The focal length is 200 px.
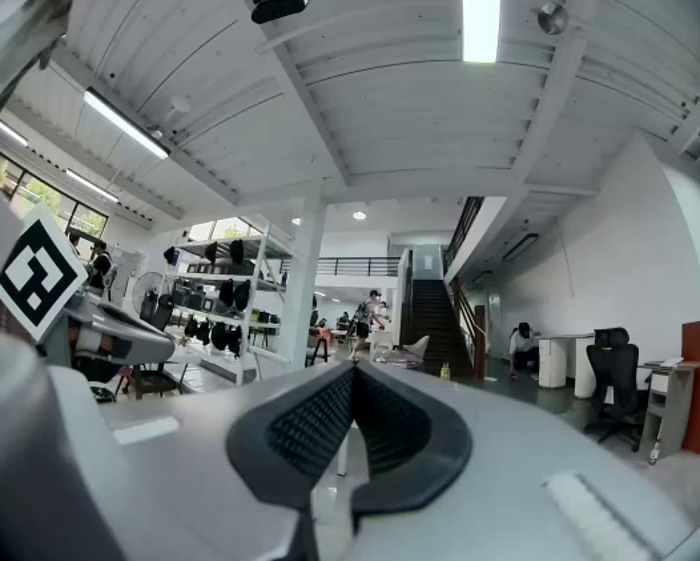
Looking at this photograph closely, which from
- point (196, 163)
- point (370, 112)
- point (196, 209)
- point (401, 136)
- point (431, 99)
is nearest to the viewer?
point (431, 99)

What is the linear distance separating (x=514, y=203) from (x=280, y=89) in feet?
9.205

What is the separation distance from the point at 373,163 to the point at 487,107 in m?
1.287

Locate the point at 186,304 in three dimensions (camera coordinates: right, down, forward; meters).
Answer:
(-2.058, 0.334, 2.155)

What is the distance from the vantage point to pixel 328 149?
1688 millimetres

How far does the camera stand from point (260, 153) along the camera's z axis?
1992 mm

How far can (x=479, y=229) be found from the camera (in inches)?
116.24

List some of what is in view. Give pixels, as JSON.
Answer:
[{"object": "staircase", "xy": [433, 315]}]

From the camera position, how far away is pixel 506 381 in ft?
8.312

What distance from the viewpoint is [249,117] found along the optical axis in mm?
1491

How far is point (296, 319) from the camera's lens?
6.587 feet

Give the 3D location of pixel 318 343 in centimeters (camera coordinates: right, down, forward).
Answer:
(-36.2, 72.5, 226.7)

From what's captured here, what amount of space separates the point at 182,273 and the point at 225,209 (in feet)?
4.695

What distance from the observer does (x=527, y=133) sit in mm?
1158

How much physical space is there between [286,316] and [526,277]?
449.4 cm

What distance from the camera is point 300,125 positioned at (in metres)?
1.595

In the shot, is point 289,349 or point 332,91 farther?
point 289,349

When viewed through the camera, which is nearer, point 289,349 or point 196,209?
point 289,349
